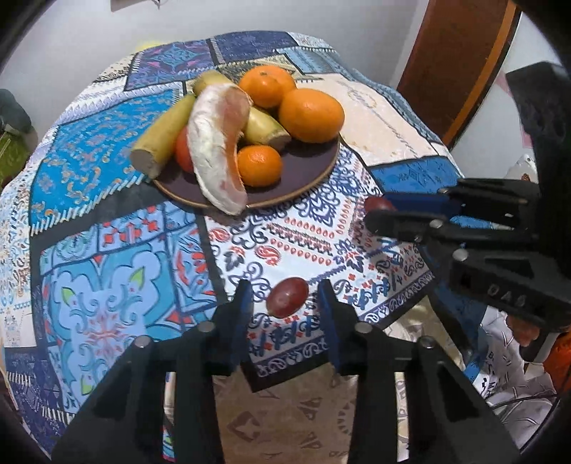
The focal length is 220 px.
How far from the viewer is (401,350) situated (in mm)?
65

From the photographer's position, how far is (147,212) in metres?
0.157

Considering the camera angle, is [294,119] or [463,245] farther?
[294,119]

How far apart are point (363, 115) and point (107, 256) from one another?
0.350 meters

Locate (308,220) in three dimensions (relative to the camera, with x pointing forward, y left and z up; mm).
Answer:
(170, -17, 8)

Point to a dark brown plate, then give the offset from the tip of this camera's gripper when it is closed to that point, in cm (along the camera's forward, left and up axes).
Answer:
[313,178], offset (4.4, -2.3, 7.7)

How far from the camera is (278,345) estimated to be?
11.7 cm

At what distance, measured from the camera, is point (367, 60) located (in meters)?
1.384

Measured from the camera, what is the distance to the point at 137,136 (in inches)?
7.60

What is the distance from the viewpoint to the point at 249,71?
194mm

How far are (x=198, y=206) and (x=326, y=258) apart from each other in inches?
3.97

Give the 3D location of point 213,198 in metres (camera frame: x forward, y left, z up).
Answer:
(0.136, 0.048, 0.021)

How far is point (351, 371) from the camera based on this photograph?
2.54 inches

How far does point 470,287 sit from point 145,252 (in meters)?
0.197

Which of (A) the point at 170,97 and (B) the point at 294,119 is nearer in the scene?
(B) the point at 294,119

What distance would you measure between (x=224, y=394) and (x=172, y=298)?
0.070 m

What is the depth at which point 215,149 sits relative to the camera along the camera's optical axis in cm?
12.3

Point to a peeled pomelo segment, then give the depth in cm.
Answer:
(214, 150), 12.3 cm

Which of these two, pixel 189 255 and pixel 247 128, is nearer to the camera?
pixel 189 255
